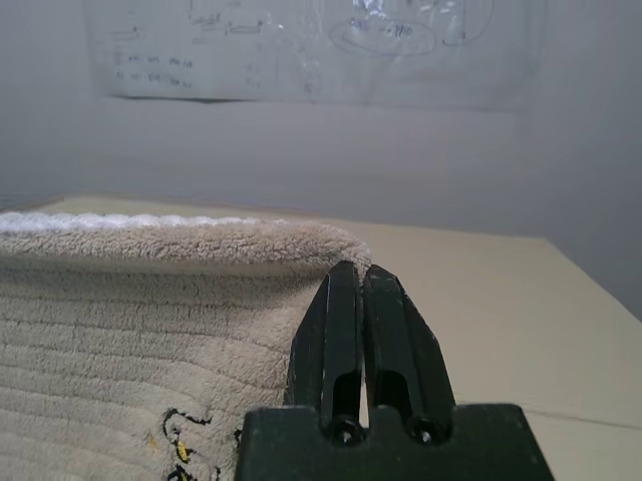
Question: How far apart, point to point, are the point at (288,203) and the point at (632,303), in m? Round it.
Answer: 1.2

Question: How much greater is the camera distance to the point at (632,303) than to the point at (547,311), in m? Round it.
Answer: 0.7

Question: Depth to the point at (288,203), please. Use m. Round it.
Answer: 1.3

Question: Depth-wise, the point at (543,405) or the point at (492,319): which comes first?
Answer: point at (543,405)

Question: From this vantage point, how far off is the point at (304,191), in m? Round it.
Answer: 1.3

